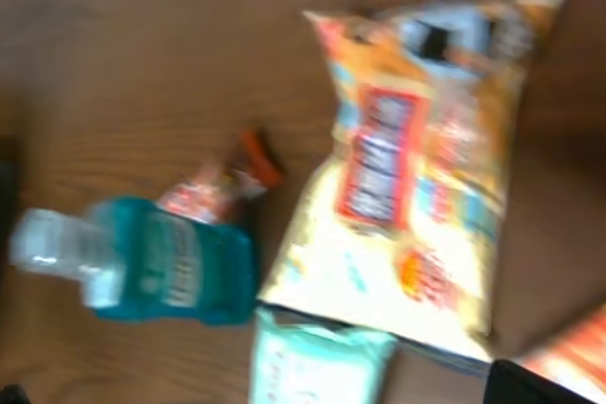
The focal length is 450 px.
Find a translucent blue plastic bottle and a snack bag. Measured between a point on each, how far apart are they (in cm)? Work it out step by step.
Translucent blue plastic bottle: at (159, 264), depth ≈ 25.6 cm
Snack bag: at (320, 367), depth ≈ 25.9 cm
Difference in the image plane ≈ 10.9 cm
Depth difference = 25.9 - 25.6 = 0.3 cm
Total distance = √(difference in the image plane² + depth difference²) = √(10.9² + 0.3²) = 10.9 cm
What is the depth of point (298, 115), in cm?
35.0
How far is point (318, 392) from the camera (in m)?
0.259
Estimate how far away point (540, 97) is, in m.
0.261
